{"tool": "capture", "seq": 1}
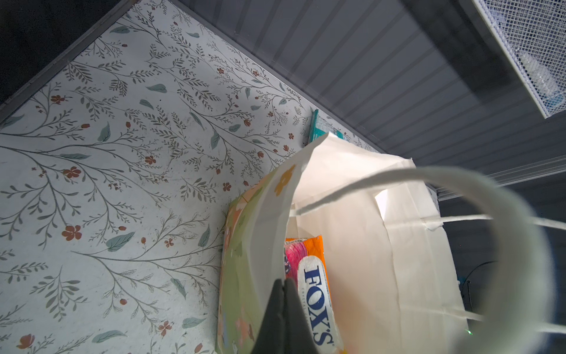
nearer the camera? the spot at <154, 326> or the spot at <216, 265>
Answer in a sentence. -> Of the two, the spot at <154, 326> and the spot at <216, 265>, the one nearest the camera is the spot at <154, 326>.
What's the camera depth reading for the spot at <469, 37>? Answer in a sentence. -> The camera sees the spot at <469, 37> at a depth of 424 mm.
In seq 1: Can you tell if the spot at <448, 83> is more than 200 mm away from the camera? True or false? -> true
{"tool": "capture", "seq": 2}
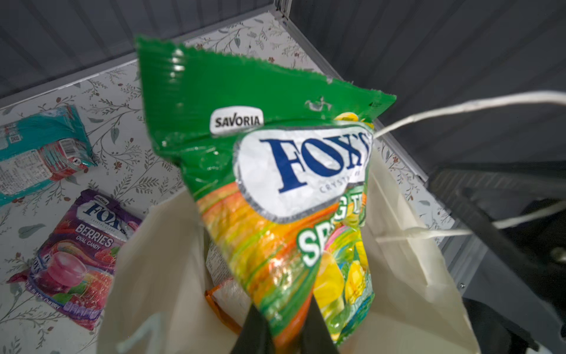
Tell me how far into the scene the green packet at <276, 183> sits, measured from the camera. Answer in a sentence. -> The range from the camera to the green packet at <276, 183> is 68 mm.
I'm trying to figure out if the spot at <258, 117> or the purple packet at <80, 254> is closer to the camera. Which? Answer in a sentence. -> Between the spot at <258, 117> and the purple packet at <80, 254>, the one closer to the camera is the spot at <258, 117>.
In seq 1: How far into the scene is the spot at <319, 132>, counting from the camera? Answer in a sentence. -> The spot at <319, 132> lies at roughly 517 mm from the camera.
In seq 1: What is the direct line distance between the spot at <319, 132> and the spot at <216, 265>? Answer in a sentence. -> The straight-line distance between the spot at <319, 132> and the spot at <216, 265> is 370 mm.
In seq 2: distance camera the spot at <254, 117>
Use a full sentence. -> The distance from the camera to the spot at <254, 117> comes out to 74 mm.
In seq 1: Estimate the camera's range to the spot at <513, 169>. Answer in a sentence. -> The camera sees the spot at <513, 169> at a depth of 697 mm.
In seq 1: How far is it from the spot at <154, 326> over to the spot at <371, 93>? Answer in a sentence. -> The vector from the spot at <154, 326> to the spot at <371, 93> has a length of 673 mm.
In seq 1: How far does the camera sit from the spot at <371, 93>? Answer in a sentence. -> The spot at <371, 93> lies at roughly 578 mm from the camera.
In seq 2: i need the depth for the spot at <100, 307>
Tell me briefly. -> The depth of the spot at <100, 307> is 278 mm.
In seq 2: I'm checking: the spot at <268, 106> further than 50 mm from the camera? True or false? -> true
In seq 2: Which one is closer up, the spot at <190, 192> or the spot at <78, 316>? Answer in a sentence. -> Between the spot at <190, 192> and the spot at <78, 316>, the lens is nearest to the spot at <190, 192>.
